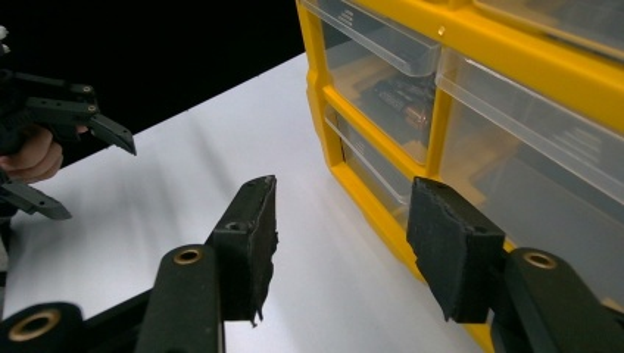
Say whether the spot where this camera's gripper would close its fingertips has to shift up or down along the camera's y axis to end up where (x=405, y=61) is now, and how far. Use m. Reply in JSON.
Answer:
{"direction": "up", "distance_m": 0.059}

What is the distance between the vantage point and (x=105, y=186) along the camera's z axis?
417mm

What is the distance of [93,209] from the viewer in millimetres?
394

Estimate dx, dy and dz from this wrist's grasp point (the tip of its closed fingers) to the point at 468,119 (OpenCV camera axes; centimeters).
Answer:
(6.1, -3.4, 2.8)

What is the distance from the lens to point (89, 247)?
35.8 centimetres

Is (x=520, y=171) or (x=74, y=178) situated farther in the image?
(x=74, y=178)

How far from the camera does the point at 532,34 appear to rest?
3.84 inches

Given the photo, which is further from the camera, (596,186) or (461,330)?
(461,330)

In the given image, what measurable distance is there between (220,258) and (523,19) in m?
0.11

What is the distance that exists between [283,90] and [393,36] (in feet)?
1.12

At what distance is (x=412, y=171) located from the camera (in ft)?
0.64

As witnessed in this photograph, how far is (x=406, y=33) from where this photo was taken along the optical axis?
140 millimetres

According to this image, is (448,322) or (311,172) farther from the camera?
(311,172)

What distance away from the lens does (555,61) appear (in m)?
0.09

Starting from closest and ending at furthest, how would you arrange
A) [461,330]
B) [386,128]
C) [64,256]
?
[386,128] < [461,330] < [64,256]

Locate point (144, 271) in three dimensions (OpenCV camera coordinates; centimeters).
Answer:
(-17.0, 9.6, 32.5)

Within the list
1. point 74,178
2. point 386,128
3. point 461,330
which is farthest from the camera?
point 74,178

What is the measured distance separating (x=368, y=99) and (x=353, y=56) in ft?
0.10

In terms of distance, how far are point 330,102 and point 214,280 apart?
8.55 inches

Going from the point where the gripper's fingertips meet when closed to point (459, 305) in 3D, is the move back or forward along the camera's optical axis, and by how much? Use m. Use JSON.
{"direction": "back", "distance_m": 0.037}

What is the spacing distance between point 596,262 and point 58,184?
0.56m

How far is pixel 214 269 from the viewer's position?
63 millimetres

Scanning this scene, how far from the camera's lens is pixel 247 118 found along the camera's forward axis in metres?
0.45

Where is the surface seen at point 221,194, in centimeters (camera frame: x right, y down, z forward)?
(-10.4, 2.0, 37.0)

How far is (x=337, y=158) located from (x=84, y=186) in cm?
34.7

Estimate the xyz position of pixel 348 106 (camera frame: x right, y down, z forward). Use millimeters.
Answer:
(28, -54, 243)

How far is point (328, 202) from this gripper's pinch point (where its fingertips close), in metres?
0.22
